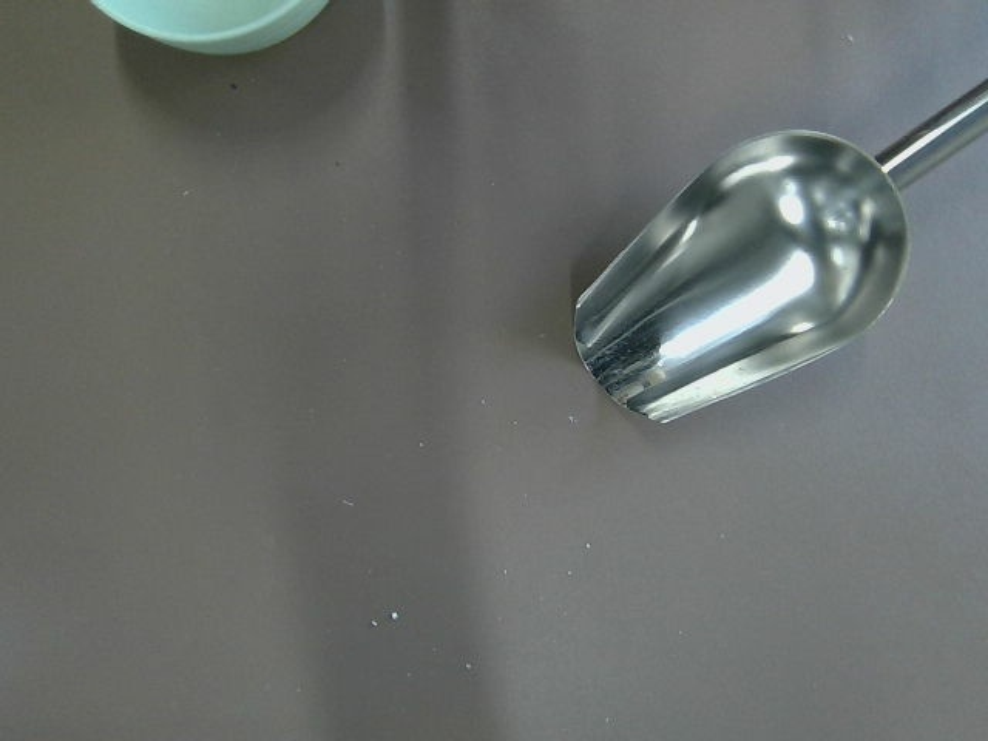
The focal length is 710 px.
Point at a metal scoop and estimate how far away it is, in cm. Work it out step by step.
Position in the image: (774, 261)
Endpoints: (748, 142), (842, 344)
Size in pixels = sqrt((842 - 748)^2 + (344 - 142)^2) = 223 px
True size ≈ 9.6 cm
Depth = focal length * true size / size in pixels = 710 * 9.6 / 223 = 30.6 cm
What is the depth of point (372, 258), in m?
0.352
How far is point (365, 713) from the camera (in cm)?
35.7
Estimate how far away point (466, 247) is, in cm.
35.0
